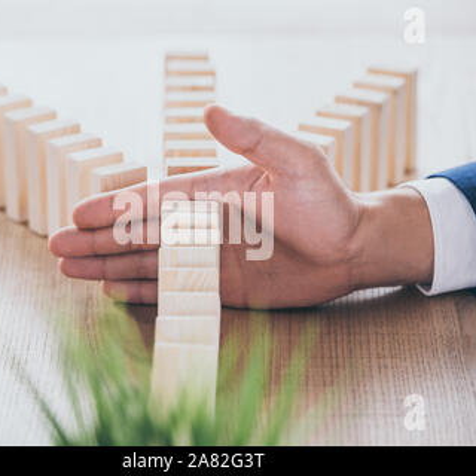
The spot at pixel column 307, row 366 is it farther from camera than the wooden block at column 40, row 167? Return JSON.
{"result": false}

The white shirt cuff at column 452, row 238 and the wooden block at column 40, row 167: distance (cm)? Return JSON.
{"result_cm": 27.1}

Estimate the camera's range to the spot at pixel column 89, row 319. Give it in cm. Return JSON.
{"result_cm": 90.6}

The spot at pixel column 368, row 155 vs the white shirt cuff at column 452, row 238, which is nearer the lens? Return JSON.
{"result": "white shirt cuff at column 452, row 238"}

